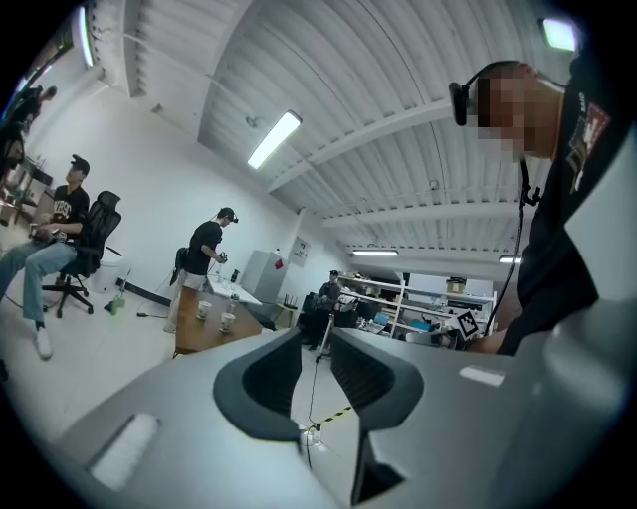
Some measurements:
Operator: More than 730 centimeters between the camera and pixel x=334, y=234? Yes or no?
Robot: no
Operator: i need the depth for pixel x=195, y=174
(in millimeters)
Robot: 1946 millimeters
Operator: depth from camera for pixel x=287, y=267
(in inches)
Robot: 106.1 inches
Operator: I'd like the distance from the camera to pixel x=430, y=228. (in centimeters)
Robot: 250.7 centimeters
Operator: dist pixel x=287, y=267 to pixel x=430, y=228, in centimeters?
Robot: 286.9 centimeters
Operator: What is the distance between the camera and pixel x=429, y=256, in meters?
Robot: 3.110 meters
